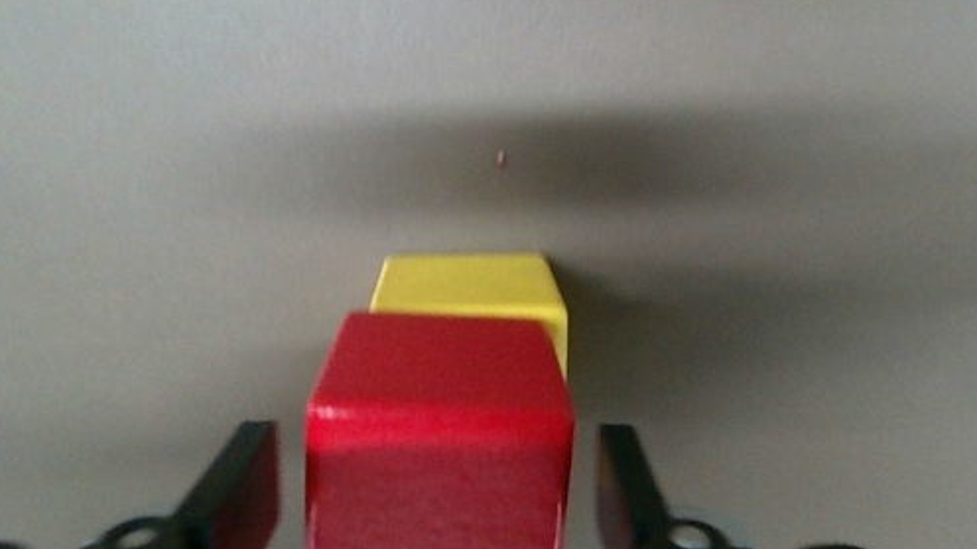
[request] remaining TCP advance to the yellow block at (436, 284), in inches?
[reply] 2.0 in.
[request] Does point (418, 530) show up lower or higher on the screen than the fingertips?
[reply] Lower.
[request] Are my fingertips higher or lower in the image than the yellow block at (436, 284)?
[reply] Lower.
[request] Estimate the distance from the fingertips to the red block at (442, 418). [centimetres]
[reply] 3.1 cm.
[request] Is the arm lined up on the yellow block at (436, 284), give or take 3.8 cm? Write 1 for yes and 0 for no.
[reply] 1
